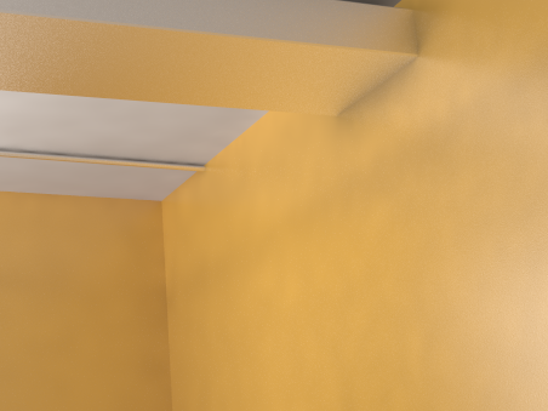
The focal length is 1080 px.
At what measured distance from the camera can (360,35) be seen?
624cm

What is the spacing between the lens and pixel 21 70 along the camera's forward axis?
6023 mm

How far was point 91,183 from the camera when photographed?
9.59 meters

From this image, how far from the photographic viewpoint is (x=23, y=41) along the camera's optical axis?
18.6 ft

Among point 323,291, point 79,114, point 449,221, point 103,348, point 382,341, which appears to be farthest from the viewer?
point 103,348

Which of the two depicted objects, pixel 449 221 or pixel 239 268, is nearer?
pixel 449 221

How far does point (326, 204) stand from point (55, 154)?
261 cm

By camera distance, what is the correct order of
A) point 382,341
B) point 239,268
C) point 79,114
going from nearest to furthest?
1. point 382,341
2. point 79,114
3. point 239,268

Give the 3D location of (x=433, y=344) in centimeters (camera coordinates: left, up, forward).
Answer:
(-90, -79, 605)

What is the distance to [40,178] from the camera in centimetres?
935

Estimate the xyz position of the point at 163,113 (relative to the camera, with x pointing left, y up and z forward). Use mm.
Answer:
(829, 683, 8077)

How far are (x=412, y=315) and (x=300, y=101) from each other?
5.21 feet

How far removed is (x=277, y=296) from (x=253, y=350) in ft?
1.87

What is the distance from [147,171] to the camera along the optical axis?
9376 millimetres

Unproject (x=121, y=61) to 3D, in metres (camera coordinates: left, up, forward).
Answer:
(0.85, 0.80, 6.03)

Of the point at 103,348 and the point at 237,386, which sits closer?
the point at 237,386

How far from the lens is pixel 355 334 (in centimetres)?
683

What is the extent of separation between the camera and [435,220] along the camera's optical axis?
6.12 m

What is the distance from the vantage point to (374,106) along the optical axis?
6.81m

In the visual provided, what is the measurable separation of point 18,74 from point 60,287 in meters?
3.84

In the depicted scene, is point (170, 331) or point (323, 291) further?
point (170, 331)

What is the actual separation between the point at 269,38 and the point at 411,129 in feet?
3.44

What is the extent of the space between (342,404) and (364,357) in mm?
418
